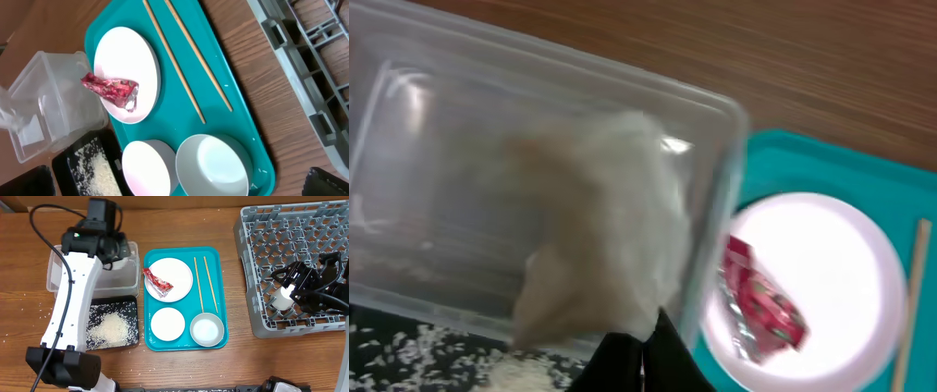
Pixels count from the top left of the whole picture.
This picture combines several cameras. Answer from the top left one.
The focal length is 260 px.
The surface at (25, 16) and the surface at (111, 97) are 0.500 m apart.
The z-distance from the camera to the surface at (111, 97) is 0.509 m.
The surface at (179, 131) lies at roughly 0.462 m from the camera.
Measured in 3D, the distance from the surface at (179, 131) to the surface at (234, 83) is 0.145 m.
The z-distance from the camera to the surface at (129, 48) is 0.497 m.
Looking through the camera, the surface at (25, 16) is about 0.788 m away.
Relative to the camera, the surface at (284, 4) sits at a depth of 0.299 m.
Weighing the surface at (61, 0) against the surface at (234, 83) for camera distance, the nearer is the surface at (234, 83).
